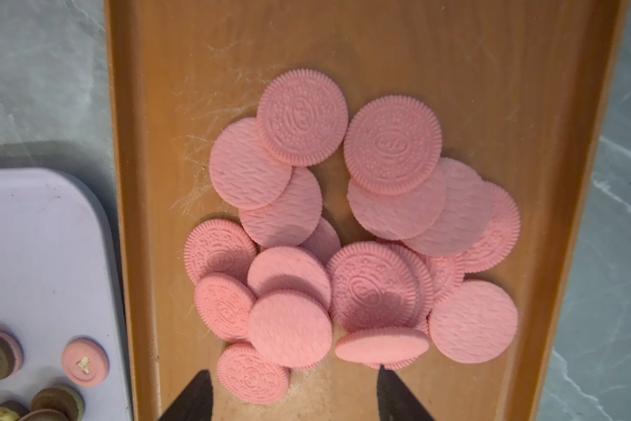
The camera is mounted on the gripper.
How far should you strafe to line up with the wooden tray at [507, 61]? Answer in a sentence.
To line the gripper up with the wooden tray, it needs to move 9.4 centimetres right.
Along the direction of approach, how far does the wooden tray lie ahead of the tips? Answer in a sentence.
The forward distance from the fingertips along the gripper's pointing direction to the wooden tray is 7.9 centimetres.
